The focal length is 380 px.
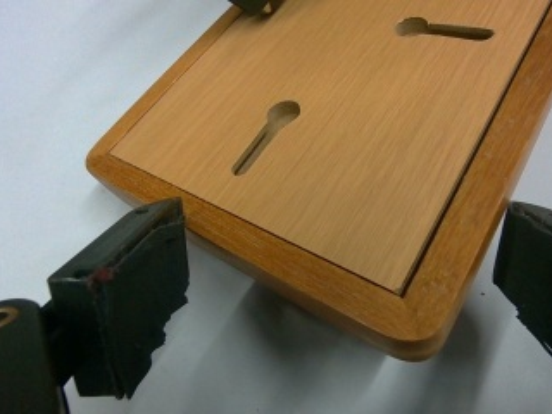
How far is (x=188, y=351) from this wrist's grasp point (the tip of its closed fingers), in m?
0.061

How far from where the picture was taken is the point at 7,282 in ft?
0.450

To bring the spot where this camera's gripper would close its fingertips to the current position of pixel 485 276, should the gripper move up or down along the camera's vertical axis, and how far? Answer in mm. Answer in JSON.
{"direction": "down", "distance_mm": 18}

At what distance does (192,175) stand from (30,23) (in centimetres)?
16.7

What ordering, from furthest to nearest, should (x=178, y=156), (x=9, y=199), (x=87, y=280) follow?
(x=9, y=199)
(x=178, y=156)
(x=87, y=280)

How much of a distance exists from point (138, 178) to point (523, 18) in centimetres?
12.5

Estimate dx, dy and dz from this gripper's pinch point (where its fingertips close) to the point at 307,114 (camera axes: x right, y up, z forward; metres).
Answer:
(-0.009, 0.031, 0.008)

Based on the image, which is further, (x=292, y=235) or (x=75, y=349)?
(x=292, y=235)

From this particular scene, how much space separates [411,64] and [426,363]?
0.281 ft

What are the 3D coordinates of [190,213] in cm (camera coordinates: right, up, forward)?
(-2.2, -0.2, 10.0)

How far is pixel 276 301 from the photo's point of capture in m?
0.116

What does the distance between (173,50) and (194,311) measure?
122mm

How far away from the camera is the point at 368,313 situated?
8.4cm

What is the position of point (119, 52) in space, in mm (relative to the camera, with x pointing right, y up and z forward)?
(-74, 74, 184)

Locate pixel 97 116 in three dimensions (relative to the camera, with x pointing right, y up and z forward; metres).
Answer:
(-0.076, 0.039, 0.167)

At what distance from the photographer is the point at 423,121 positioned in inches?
3.78

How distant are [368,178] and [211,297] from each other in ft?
0.202

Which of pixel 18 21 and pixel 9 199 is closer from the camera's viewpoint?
pixel 9 199

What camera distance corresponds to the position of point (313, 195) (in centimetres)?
10.3

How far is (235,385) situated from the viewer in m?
0.107

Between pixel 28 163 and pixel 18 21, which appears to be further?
pixel 18 21

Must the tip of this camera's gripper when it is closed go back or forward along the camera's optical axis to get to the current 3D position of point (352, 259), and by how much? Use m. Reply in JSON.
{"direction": "back", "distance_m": 0.019}

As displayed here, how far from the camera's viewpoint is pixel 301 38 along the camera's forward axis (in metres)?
0.135

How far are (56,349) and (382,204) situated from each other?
7.3 cm

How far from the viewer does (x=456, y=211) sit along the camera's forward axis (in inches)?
3.29

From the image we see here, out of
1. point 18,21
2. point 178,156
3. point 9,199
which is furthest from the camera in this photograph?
point 18,21

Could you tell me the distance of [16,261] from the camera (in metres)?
0.141
